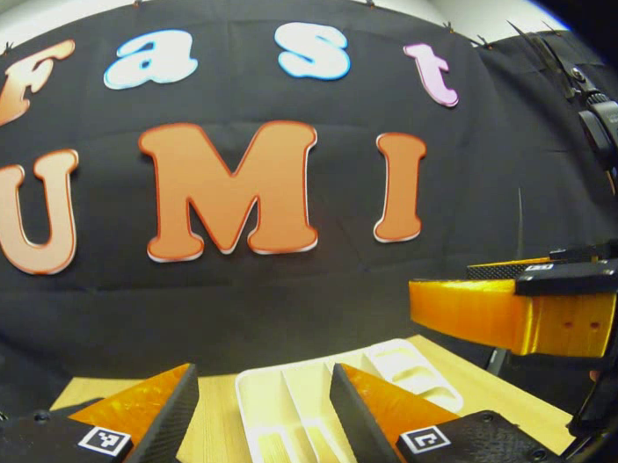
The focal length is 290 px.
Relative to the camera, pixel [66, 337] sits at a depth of 0.49 metres.
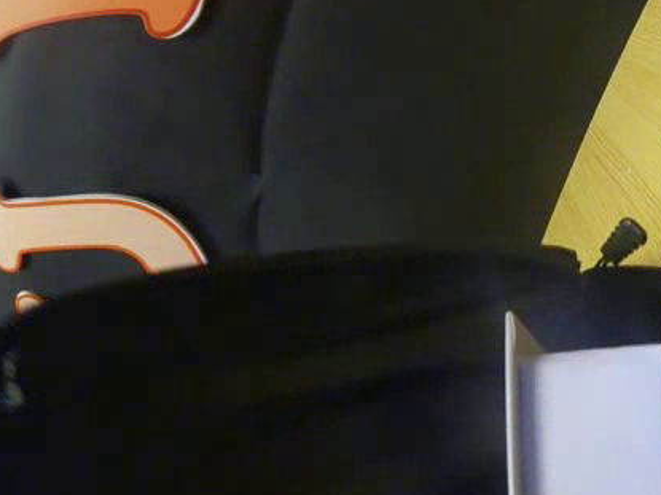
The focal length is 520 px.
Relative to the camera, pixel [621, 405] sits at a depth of 0.09 metres.
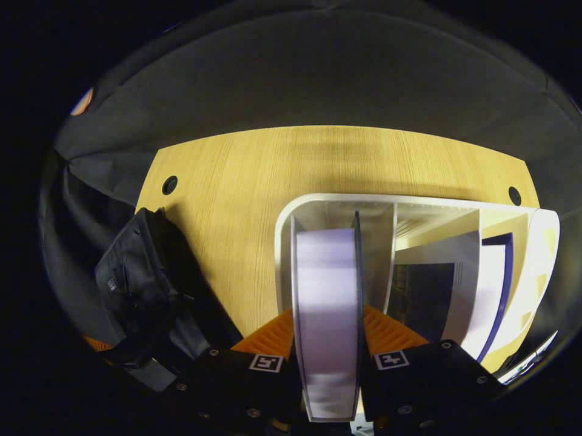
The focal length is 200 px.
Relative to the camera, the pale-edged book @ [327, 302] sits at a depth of 0.10 metres.
